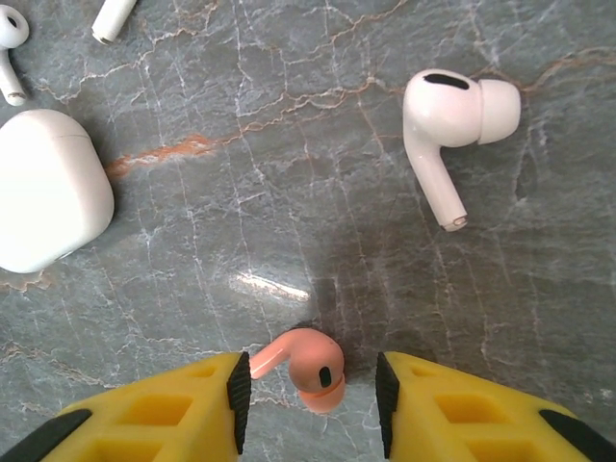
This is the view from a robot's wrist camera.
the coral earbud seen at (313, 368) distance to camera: 9.5 cm
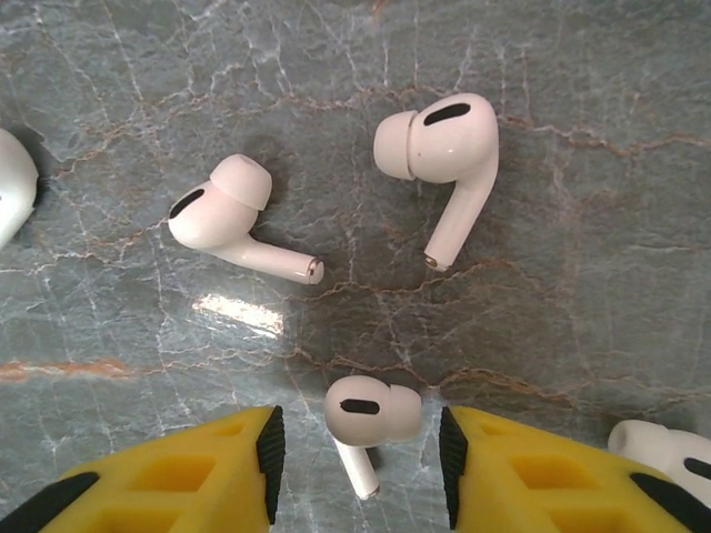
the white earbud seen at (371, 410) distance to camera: 9.3 cm
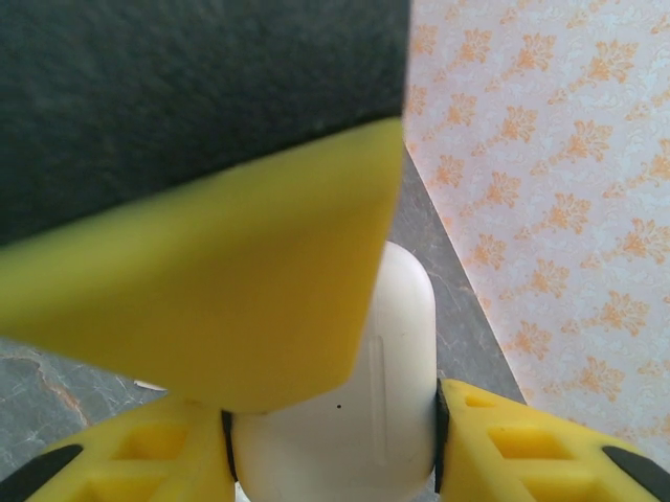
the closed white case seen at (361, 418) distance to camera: 7.8 cm
